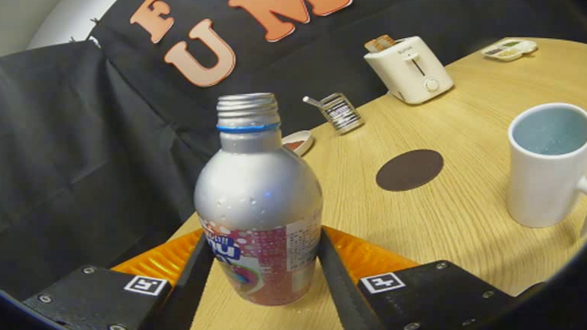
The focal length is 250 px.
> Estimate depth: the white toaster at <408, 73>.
Close to 49.8 centimetres.
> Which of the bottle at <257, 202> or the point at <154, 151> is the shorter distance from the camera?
The bottle at <257, 202> is closest.
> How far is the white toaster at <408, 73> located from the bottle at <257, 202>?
Somewhere around 55.2 centimetres.
